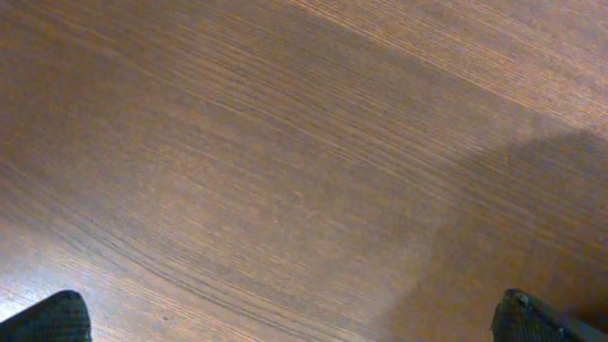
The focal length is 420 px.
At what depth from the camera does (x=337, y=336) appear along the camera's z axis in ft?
1.201

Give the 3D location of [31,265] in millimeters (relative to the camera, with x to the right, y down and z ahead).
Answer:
(-241, 84, 362)

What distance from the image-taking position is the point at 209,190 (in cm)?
36.3

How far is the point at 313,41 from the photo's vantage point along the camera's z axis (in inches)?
14.23

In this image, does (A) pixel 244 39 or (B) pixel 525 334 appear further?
(A) pixel 244 39

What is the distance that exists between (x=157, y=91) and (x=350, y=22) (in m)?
0.180

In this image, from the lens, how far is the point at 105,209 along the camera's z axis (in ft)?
1.188

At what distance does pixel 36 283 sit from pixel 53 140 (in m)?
0.128

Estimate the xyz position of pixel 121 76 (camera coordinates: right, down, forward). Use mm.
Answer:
(-161, -83, 360)

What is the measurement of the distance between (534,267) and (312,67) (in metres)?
0.261

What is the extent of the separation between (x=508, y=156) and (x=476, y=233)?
0.073 meters

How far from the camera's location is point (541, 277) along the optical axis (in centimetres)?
36.7

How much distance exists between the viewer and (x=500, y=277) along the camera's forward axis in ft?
1.203

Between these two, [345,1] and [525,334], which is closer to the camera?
[525,334]

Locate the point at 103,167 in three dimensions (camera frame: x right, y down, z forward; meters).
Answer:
(-0.176, -0.003, 0.361)

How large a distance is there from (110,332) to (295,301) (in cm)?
16.5

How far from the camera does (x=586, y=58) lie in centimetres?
36.4

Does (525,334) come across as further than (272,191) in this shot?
No

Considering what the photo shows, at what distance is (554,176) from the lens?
0.366 metres

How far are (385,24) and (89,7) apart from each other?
10.28 inches

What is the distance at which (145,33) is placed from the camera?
360 mm
